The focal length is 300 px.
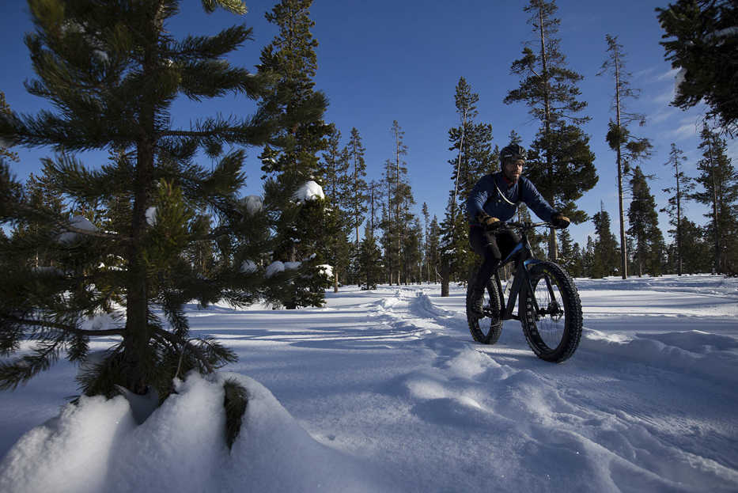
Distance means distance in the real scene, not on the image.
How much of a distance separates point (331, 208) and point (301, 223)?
254cm

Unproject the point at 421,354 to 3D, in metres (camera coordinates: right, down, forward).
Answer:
(0.49, 0.99, 2.78)

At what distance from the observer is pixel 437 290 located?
77.0 feet

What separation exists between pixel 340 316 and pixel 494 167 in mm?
20359

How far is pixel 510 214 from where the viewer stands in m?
3.45

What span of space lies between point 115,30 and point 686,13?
801cm

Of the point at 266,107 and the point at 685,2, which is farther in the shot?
the point at 685,2

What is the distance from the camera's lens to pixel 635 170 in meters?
20.4

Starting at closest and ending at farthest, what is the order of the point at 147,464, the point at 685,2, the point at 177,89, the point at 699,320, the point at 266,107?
the point at 147,464 → the point at 177,89 → the point at 266,107 → the point at 699,320 → the point at 685,2

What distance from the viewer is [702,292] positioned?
10.4m

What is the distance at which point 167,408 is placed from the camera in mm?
1048

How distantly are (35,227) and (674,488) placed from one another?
2520mm

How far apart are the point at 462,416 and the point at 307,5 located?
15326 millimetres

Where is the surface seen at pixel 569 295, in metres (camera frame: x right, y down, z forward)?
(1.57, 0.38, 2.36)

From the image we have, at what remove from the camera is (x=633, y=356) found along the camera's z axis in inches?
96.5

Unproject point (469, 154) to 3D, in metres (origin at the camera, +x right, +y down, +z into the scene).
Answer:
(7.39, -6.75, 22.20)

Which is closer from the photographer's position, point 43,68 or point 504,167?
point 43,68

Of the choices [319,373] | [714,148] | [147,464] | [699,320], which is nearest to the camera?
[147,464]

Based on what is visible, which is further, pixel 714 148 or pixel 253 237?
pixel 714 148

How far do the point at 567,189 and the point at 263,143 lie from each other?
745 inches

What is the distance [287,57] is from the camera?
11602mm

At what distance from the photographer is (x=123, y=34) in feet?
3.88

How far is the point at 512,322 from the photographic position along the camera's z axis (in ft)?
14.0
